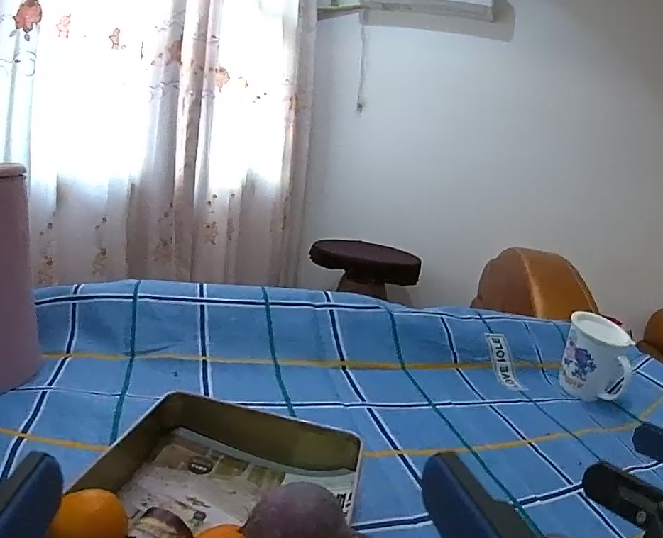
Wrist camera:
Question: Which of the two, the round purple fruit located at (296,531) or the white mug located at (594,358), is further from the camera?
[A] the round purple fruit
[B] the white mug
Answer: [B]

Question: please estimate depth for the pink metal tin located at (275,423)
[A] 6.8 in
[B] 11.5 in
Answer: [B]

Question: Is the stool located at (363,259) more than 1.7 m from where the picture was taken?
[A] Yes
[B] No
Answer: [A]

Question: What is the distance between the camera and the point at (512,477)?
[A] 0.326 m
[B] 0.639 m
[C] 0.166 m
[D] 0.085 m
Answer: [A]

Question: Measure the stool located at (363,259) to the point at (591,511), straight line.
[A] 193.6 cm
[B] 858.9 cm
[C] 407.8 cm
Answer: [A]

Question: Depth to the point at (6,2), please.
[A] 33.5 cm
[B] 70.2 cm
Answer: [B]

